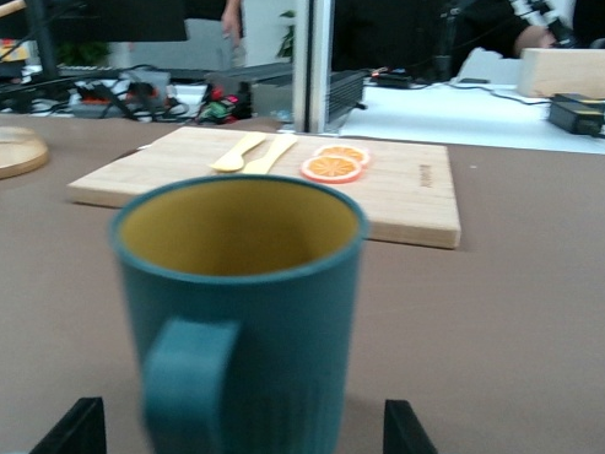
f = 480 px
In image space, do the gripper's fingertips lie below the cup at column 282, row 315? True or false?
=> True.
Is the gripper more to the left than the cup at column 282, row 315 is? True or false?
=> True.
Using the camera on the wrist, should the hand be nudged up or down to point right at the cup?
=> Up.
